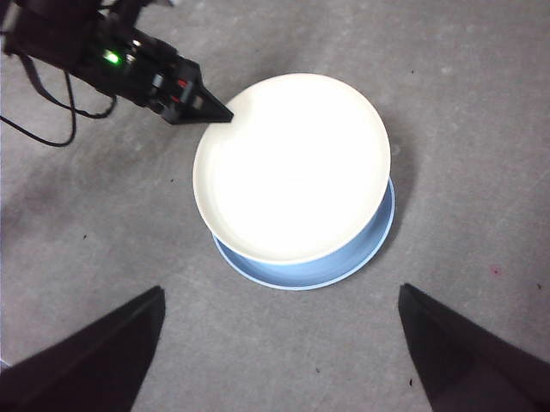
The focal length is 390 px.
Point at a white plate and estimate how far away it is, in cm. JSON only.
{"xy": [290, 176], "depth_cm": 40.2}
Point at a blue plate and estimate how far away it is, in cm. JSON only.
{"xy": [321, 272], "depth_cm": 39.2}
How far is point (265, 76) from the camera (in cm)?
55.1
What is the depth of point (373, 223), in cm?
40.6
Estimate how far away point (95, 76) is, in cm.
33.0
